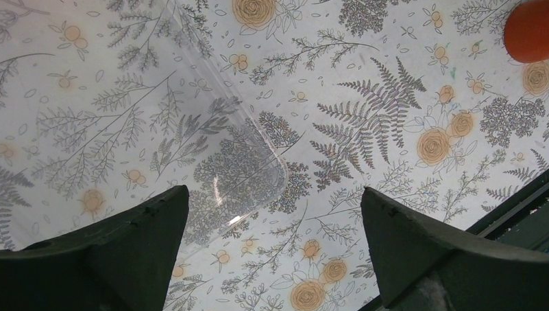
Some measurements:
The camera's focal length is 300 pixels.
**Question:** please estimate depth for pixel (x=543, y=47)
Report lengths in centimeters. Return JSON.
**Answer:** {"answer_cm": 29.2}

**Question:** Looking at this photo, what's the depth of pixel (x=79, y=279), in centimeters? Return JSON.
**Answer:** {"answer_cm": 6.8}

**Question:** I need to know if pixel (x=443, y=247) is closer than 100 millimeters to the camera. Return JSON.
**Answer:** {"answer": true}

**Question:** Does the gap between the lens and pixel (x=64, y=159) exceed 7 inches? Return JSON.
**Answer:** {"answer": true}

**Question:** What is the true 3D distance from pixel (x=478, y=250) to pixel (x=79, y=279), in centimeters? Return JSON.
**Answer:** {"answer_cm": 9.5}

